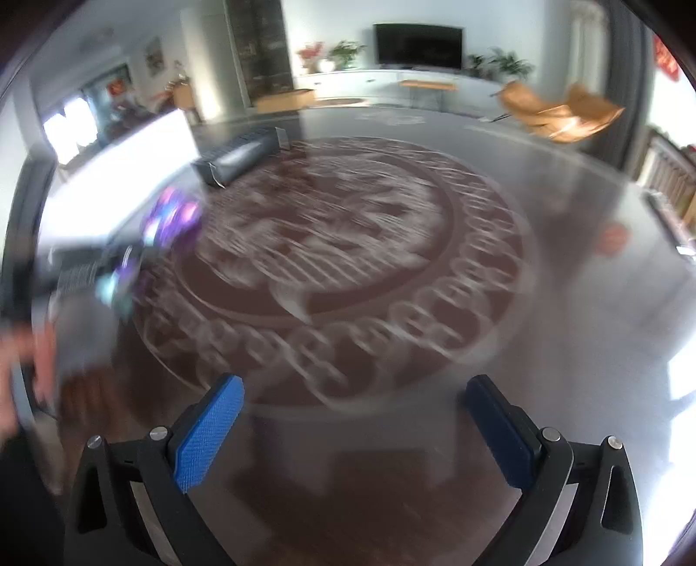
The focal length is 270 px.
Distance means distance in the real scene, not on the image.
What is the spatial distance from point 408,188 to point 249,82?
13.058 ft

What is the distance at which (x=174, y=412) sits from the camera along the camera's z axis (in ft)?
0.37

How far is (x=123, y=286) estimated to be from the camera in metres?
0.18

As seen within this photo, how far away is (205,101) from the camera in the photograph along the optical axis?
9.626 ft

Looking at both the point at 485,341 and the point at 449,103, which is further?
the point at 449,103

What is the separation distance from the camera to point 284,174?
256 millimetres

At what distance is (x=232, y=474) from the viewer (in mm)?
94

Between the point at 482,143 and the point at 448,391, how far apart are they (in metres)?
0.33

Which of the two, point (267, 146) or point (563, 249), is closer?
point (563, 249)

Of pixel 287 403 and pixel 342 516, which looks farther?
pixel 287 403

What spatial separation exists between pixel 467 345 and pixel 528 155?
1.050ft

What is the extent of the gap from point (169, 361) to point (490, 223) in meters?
0.24

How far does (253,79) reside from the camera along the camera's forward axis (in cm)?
252.4

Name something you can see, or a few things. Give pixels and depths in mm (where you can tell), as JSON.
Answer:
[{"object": "box", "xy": [239, 157], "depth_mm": 255}, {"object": "dark glass table", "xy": [566, 305]}, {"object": "round brown patterned rug", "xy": [331, 261], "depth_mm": 168}]

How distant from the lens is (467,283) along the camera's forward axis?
0.15m

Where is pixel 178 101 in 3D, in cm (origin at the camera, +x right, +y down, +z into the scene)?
(-274.2, -306.1, 263.7)

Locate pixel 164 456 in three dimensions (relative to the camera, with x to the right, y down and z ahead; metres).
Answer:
(-0.054, 0.045, 0.051)

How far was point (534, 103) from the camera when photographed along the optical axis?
47.73 inches
